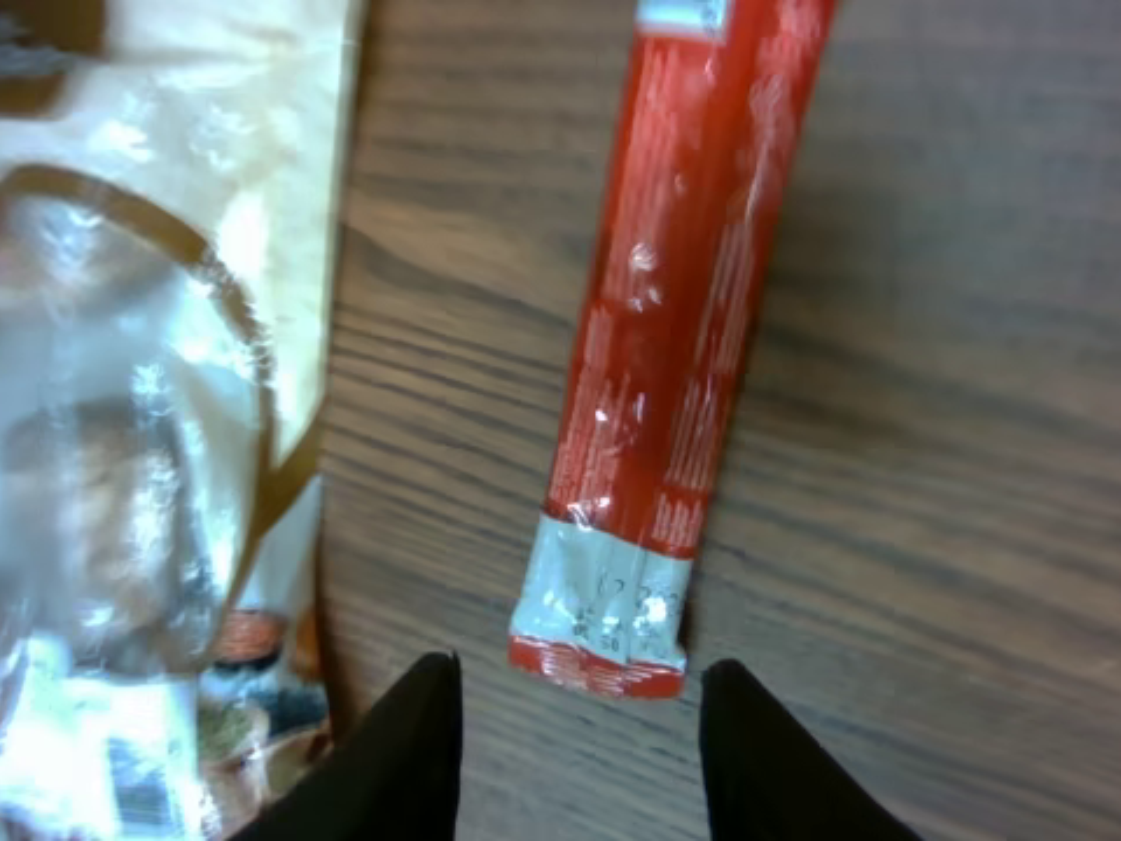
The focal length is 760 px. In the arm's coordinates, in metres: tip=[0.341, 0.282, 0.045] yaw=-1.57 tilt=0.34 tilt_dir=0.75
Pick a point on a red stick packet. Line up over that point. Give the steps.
Red stick packet: at (727, 50)
Going straight down, the gripper lands at: (643, 575)
Gap right in the picture: about 0.012 m
Gap up in the picture: about 0.086 m
Picture right, in the arm's axes = (cos(yaw), sin(yaw)) = (cos(-1.57), sin(-1.57)) = (0.001, -1.000)
Picture up, in the arm's axes = (-sin(yaw), cos(yaw)) = (1.000, 0.001)
Move = gap right * picture right + gap up * picture up = 0.012 * (0.001, -1.000) + 0.086 * (1.000, 0.001) = (0.086, -0.012) m
New position = tip + move = (0.341, 0.282) + (0.086, -0.012) = (0.427, 0.270) m
Length of the move = sqrt(0.086^2 + (-0.012)^2) = 0.087 m
Lined up to begin with (within 0.02 m)? 0.087 >= 0.02, so no
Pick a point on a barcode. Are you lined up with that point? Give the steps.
Barcode: at (141, 786)
Going straight down, the gripper lands at: (643, 575)
Gap right in the picture: about -0.096 m
Gap up in the picture: about -0.047 m
Picture right, in the arm's axes = (cos(yaw), sin(yaw)) = (cos(-1.57), sin(-1.57)) = (0.001, -1.000)
Picture up, in the arm's axes = (-sin(yaw), cos(yaw)) = (1.000, 0.001)
Move = gap right * picture right + gap up * picture up = -0.096 * (0.001, -1.000) + (-0.047) * (1.000, 0.001) = (-0.047, 0.096) m
New position = tip + move = (0.341, 0.282) + (-0.047, 0.096) = (0.294, 0.378) m
Length of the move = sqrt((-0.047)^2 + 0.096^2) = 0.107 m
Lined up (within 0.02 m)? 0.107 >= 0.02, so no
